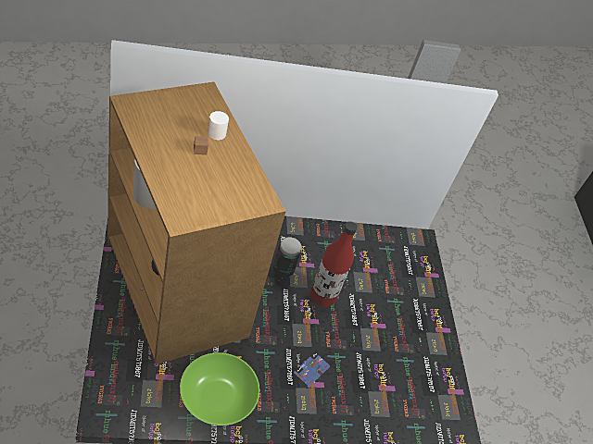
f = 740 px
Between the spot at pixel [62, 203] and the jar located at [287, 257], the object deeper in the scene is the spot at pixel [62, 203].
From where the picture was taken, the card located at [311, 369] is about one hundred eighty-nine centimetres away.
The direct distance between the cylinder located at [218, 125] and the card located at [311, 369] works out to sixty-eight centimetres.
